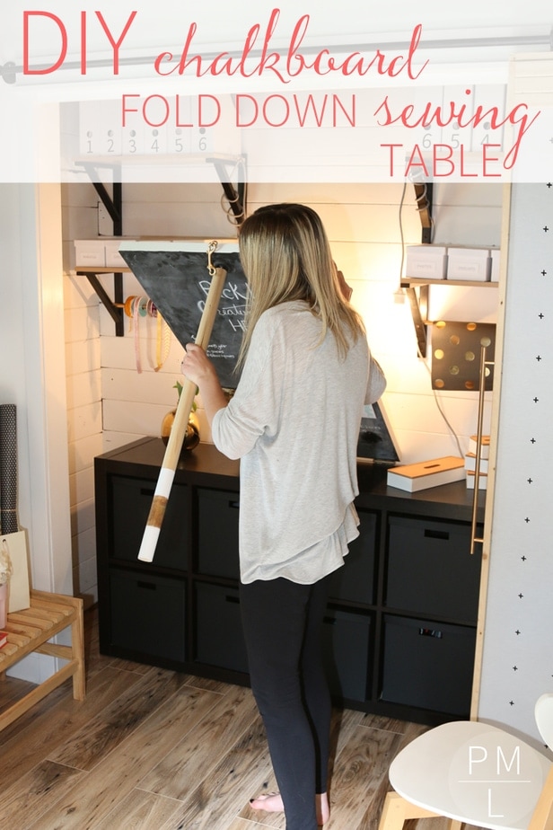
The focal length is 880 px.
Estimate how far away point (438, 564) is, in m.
2.61
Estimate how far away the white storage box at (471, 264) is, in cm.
250.6
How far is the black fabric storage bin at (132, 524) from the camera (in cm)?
295.9
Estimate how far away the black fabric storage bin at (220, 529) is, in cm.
285.9
